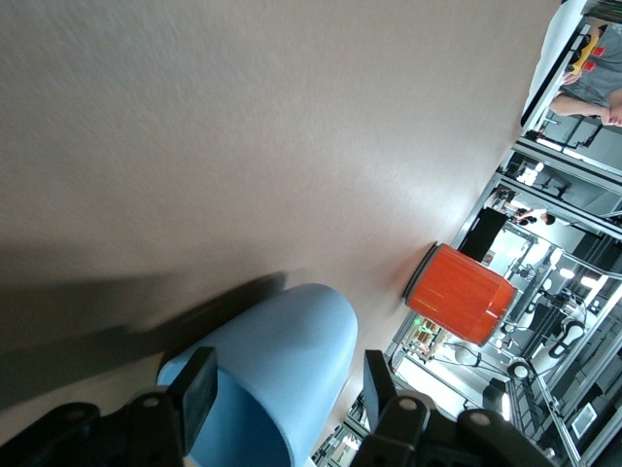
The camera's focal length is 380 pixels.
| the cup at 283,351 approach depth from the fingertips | 0.4 in |
